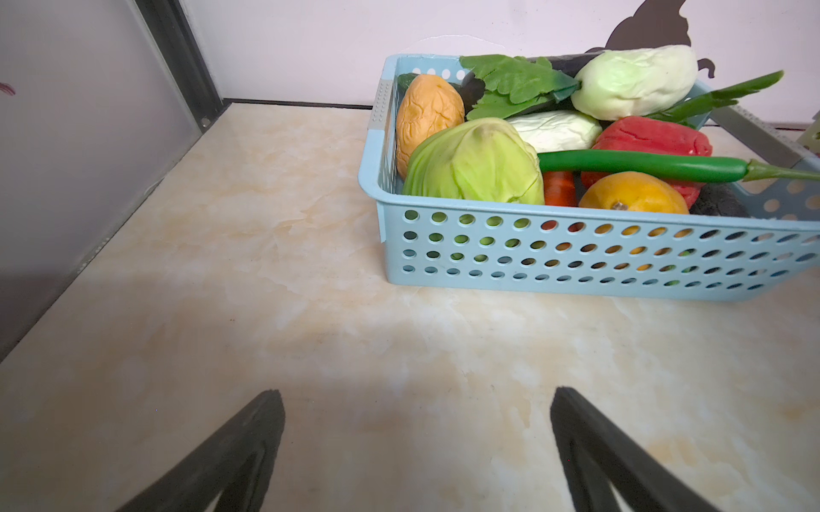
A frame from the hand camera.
how far and which way, in camera directions (left/right, up/down, forward/back), is the red pepper at (633, 134) from the cabbage at (476, 162)? (in inches)
Answer: right: 5 in, up: 1 in, forward: 2 in
Is the blue basket at (454, 242) more than 2 in out of line with the gripper's direction of pointing?
Answer: no
